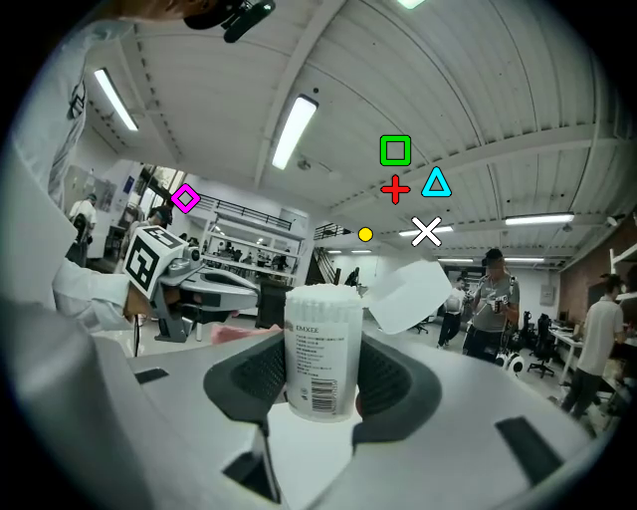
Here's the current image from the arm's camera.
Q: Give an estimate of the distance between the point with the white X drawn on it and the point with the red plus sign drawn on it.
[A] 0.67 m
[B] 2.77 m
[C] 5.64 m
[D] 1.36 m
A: D
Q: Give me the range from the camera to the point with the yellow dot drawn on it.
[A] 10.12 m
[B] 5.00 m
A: B
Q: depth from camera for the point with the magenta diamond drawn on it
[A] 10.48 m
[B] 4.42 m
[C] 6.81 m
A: C
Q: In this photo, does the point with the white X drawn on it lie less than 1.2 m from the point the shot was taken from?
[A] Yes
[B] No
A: B
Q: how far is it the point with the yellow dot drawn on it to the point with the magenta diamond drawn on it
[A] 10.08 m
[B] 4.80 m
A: A
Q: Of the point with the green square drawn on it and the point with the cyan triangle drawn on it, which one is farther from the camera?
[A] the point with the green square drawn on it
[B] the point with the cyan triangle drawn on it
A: B
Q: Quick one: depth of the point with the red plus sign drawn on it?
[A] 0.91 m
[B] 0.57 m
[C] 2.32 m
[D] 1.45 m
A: C
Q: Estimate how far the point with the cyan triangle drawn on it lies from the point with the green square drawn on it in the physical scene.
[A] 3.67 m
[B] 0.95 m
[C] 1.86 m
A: B
